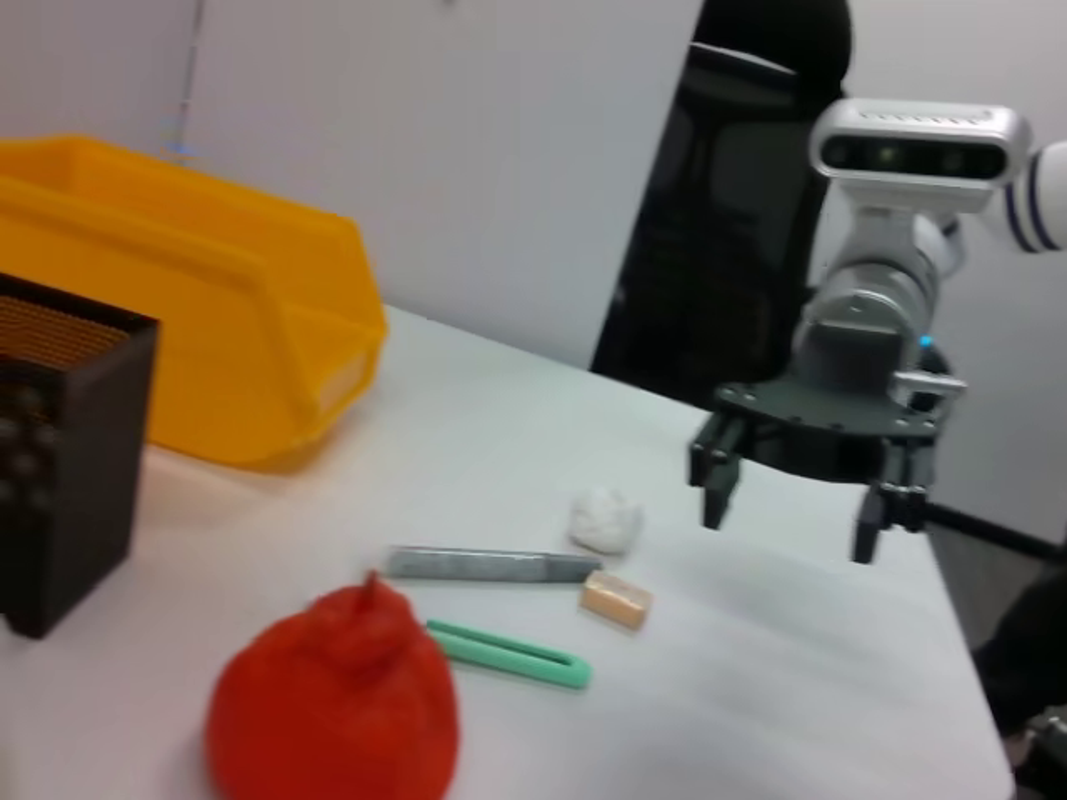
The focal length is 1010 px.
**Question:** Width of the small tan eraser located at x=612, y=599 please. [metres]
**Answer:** 0.021m

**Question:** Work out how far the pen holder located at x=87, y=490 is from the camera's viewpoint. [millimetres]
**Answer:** 379mm

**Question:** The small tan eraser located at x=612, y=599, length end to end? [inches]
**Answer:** 1.3in

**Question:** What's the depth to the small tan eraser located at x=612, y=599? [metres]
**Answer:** 0.494m

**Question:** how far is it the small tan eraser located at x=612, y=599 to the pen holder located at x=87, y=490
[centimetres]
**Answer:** 24.3cm

